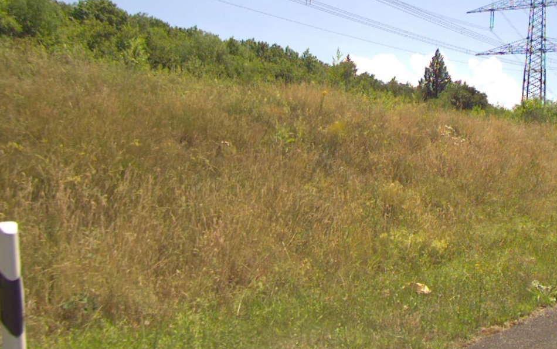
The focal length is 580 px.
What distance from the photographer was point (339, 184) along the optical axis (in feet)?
28.8

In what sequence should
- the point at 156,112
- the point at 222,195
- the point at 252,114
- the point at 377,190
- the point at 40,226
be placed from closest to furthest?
the point at 40,226 < the point at 222,195 < the point at 156,112 < the point at 377,190 < the point at 252,114

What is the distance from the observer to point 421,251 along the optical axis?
732 cm

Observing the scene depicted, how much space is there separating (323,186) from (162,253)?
3.21 metres

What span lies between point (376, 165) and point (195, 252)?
4.61 metres

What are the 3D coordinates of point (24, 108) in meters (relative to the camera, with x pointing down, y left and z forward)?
(-0.80, 3.18, 7.50)

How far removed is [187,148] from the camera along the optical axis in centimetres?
805

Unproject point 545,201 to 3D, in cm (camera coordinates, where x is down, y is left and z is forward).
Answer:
(51, -516, 1096)

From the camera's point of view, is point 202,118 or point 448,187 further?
point 448,187

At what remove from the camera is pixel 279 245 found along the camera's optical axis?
6297 mm

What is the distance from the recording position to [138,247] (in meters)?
5.88

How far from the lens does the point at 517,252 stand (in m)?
8.41

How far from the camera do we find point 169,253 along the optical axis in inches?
243

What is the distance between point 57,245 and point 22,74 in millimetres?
4418

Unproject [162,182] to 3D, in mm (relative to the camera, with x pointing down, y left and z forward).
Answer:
(92, 1405, 7227)

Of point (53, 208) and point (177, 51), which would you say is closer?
point (53, 208)

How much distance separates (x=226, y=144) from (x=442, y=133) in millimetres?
6017

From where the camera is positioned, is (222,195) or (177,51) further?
(177,51)

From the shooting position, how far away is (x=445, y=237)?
8.20 metres

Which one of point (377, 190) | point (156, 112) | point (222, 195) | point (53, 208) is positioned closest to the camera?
point (53, 208)

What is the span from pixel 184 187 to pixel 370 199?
3.00 m

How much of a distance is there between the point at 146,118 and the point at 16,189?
2.55 metres

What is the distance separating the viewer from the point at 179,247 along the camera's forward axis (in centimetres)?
612
